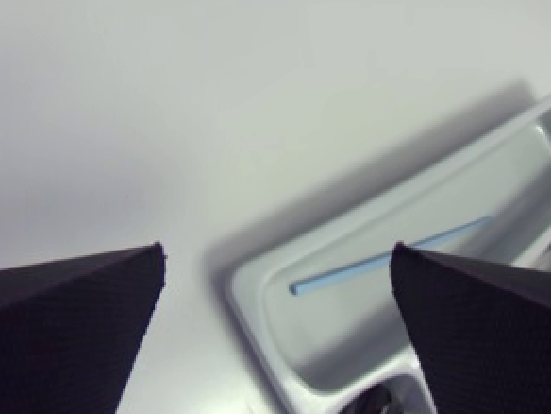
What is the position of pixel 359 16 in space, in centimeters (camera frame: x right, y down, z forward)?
(6.7, -15.1, 31.4)

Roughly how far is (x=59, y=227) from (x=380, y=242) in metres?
0.19

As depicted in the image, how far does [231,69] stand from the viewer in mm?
265

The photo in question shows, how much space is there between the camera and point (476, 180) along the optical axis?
0.32 m

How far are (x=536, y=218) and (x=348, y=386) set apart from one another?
0.21m

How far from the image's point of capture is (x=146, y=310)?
0.10 meters

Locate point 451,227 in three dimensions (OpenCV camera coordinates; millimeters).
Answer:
(129, 18, 298)

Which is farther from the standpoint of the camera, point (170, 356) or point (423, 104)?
point (423, 104)

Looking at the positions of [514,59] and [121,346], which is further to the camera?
[514,59]

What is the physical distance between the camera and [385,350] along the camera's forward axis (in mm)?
227

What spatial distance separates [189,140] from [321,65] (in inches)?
4.41

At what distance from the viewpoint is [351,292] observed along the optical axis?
0.853 feet

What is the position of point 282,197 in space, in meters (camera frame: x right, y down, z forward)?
(0.004, -0.006, 0.259)

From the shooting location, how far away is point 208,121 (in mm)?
252

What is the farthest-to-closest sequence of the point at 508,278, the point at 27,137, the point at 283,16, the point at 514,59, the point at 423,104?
the point at 514,59 → the point at 423,104 → the point at 283,16 → the point at 27,137 → the point at 508,278

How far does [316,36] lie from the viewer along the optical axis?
29.4 centimetres

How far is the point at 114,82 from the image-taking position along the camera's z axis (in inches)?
9.31

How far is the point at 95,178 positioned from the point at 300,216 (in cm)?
12.2

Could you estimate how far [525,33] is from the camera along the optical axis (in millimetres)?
402

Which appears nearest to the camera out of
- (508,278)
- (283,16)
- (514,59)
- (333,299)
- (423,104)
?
(508,278)

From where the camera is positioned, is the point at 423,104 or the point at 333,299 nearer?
the point at 333,299

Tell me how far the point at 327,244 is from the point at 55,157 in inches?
6.12

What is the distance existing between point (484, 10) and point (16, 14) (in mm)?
432
